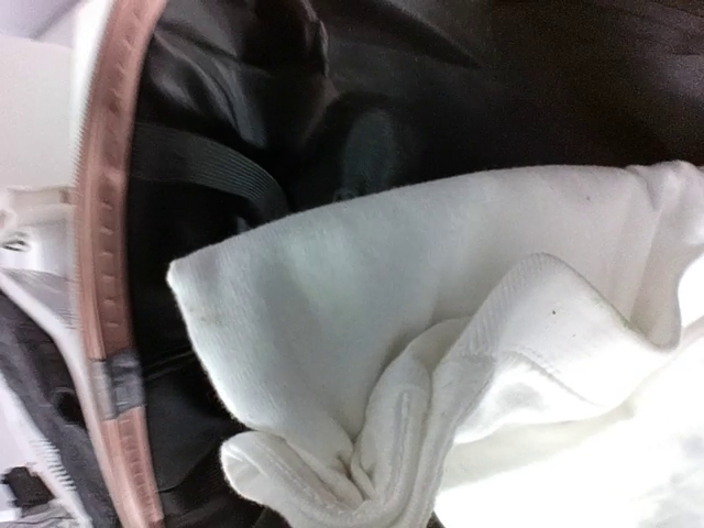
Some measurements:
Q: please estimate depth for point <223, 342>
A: Point <223, 342> lies at roughly 2.8 inches from the camera.
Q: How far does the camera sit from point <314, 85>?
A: The distance from the camera to point <314, 85> is 6.1 inches.
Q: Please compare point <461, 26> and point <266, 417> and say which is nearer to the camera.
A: Depth-wise, of point <461, 26> and point <266, 417>, the nearer is point <266, 417>.
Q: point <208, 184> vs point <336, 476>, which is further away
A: In terms of distance to the camera, between point <208, 184> and point <336, 476> the larger belongs to point <208, 184>.
